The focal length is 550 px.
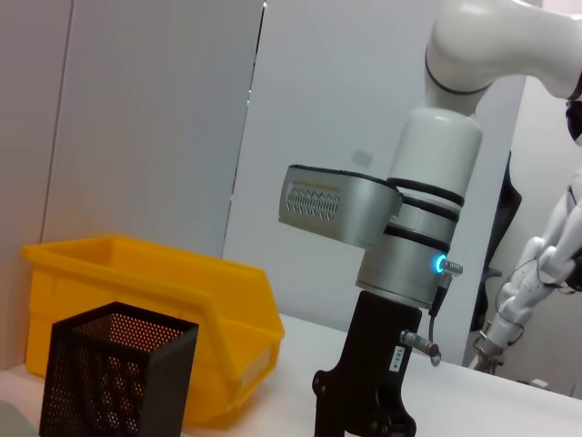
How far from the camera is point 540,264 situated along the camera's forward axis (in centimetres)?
189.3

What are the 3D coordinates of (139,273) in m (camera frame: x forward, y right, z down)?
(0.608, -0.159, 0.057)

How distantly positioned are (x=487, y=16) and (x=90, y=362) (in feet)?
1.126

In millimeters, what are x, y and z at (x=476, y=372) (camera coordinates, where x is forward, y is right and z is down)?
(755, 258, 205)

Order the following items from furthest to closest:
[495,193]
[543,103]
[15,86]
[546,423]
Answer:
1. [543,103]
2. [495,193]
3. [546,423]
4. [15,86]

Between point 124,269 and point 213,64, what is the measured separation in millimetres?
316

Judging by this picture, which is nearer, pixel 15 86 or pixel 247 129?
pixel 15 86

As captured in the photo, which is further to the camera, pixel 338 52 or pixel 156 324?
pixel 338 52

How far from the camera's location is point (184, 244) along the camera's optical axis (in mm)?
785

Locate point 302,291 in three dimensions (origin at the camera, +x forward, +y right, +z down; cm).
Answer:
(87.7, 2.8, 11.2)

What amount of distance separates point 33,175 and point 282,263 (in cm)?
45.3

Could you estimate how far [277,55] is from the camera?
0.867 metres

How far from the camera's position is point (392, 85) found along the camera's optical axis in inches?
32.47

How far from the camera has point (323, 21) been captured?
0.846 meters

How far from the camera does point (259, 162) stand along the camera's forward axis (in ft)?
2.900

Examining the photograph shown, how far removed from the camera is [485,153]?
0.800 meters

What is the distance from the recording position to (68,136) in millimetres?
534

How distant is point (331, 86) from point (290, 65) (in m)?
0.074

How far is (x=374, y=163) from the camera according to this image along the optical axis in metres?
0.838

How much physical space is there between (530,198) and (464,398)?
2.137 m

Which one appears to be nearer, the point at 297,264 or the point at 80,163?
the point at 80,163

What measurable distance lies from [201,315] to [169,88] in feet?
1.094

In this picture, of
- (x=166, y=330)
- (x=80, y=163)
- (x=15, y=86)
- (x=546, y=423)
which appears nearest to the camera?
(x=166, y=330)
